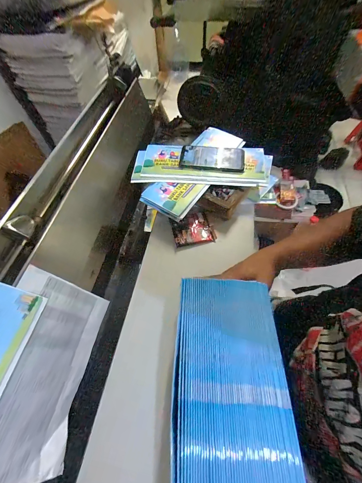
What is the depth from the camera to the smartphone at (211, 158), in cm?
55.6
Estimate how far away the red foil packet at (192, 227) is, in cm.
51.5
